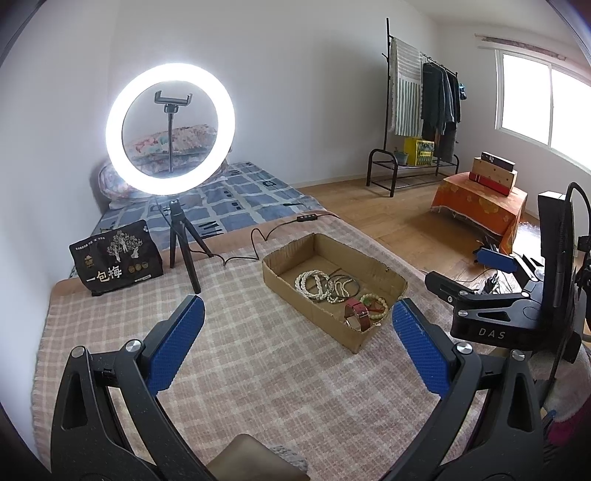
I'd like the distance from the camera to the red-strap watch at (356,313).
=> That's 33.6 cm.
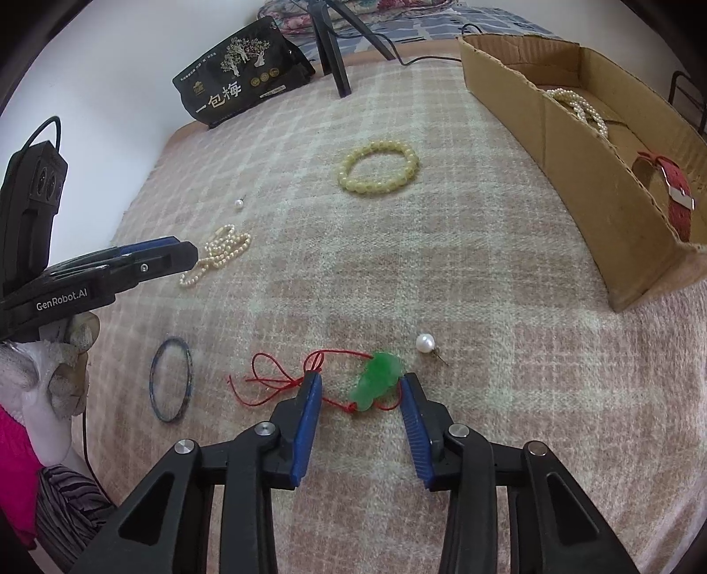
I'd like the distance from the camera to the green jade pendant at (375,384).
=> That's 12.2 cm.
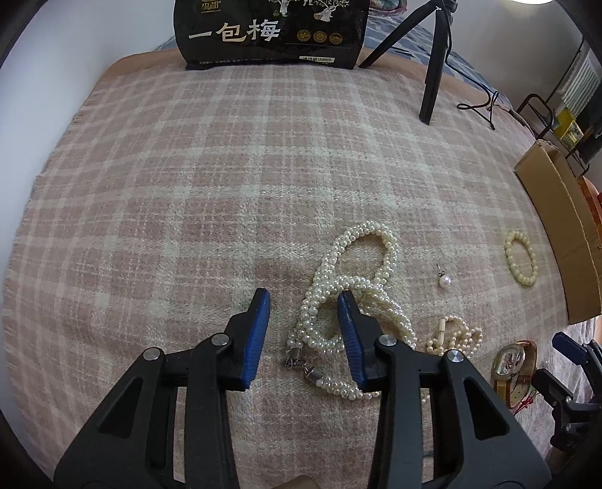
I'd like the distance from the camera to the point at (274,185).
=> That's 15.2 cm.
